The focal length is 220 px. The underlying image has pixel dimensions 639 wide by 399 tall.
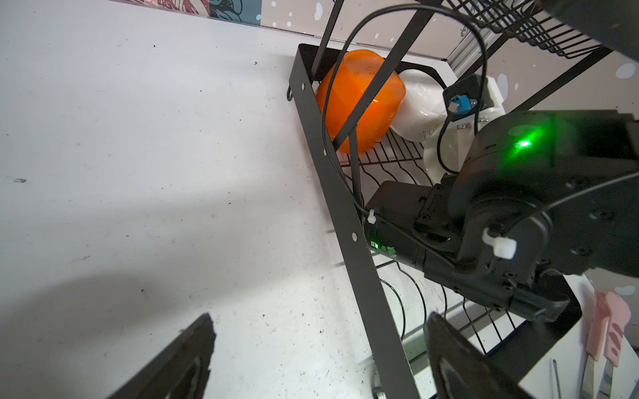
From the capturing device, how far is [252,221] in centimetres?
25.1

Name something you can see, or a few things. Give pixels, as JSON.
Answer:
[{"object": "white bowl", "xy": [418, 103]}, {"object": "orange bowl", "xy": [353, 98]}]

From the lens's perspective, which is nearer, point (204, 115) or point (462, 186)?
point (462, 186)

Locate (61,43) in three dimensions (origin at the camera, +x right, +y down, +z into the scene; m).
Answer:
(-0.297, -0.163, 0.259)

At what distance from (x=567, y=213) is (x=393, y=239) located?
104 mm

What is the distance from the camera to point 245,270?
0.749ft

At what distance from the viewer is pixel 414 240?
0.583 ft

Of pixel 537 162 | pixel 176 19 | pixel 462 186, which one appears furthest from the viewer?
pixel 176 19

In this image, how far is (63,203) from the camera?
0.199 m

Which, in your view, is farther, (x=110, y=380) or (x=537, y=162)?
(x=110, y=380)

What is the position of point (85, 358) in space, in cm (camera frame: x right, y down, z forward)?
(-17.2, 11.4, 16.6)

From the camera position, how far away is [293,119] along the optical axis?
0.333 m

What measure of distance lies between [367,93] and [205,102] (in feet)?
0.724

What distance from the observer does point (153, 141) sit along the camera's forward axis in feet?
0.818

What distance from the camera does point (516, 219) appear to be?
110 mm

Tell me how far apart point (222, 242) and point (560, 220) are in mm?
250

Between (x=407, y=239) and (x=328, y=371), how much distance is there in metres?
0.145

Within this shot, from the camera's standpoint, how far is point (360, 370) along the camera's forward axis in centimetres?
22.7
